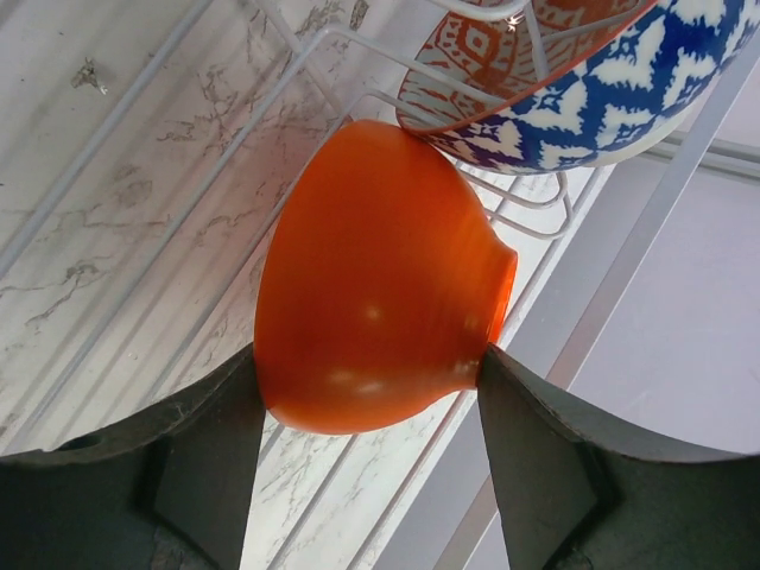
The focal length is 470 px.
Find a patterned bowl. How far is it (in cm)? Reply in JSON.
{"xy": [615, 89], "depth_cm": 10.0}
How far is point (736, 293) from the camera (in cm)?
49.4
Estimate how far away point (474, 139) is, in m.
0.118
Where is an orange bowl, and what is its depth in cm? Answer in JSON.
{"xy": [388, 276], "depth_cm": 11.9}
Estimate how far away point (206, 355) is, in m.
0.193
